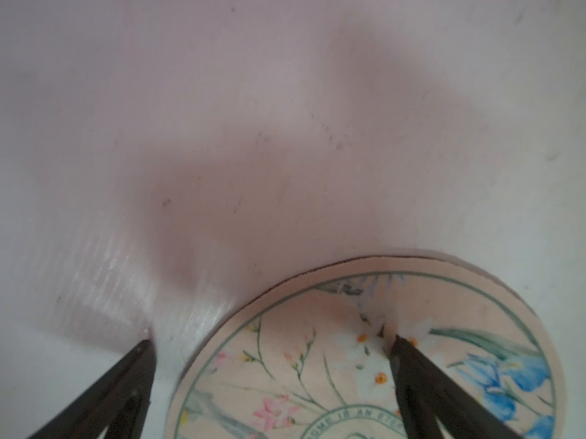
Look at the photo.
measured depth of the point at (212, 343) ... 4 in.
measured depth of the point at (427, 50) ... 3 in.
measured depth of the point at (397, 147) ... 3 in.
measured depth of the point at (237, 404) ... 4 in.
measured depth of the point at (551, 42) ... 3 in.
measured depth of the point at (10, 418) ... 4 in.
